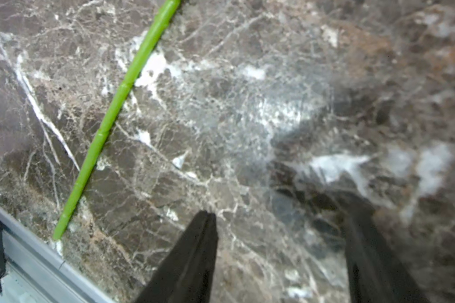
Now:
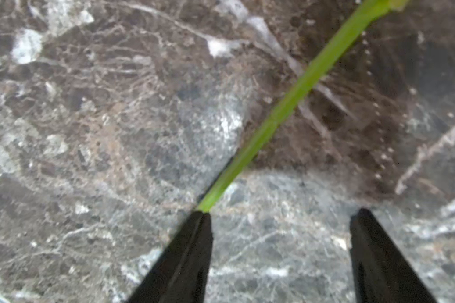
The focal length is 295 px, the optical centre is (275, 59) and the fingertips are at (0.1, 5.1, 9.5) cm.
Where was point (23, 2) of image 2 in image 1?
out of view
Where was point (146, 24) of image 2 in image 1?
out of view
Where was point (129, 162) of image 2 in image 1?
out of view
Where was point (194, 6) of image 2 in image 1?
out of view
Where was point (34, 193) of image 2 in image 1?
out of view
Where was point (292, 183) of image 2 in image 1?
out of view
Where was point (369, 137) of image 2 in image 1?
out of view
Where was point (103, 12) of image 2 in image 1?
out of view
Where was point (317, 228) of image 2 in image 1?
[308, 12]
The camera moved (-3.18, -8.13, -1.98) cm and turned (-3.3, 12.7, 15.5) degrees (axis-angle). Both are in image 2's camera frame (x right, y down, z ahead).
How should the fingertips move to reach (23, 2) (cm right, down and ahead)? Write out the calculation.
Match in image 1: out of view, so can't triangulate
Depth ≈ 11.0 cm
Right of the camera = (x - centre x) × depth / focal length = (23 - 275) × 11.0 / 295 = -9.4 cm
Down from the camera = (y - centre y) × depth / focal length = (2 - 59) × 11.0 / 295 = -2.1 cm
From the fingertips = (right, down, depth) - fingertips = (-9.4, -2.1, 11.0) - (0.1, 5.1, 9.5) = (-9.5, -7.2, 1.5) cm
Would the fingertips close on that exact spot? no
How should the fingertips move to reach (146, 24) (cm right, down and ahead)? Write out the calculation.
Match in image 1: out of view, so can't triangulate
Depth ≈ 10.3 cm
Right of the camera = (x - centre x) × depth / focal length = (146 - 275) × 10.3 / 295 = -4.5 cm
Down from the camera = (y - centre y) × depth / focal length = (24 - 59) × 10.3 / 295 = -1.2 cm
From the fingertips = (right, down, depth) - fingertips = (-4.5, -1.2, 10.3) - (0.1, 5.1, 9.5) = (-4.6, -6.3, 0.8) cm
Would the fingertips close on that exact spot? no
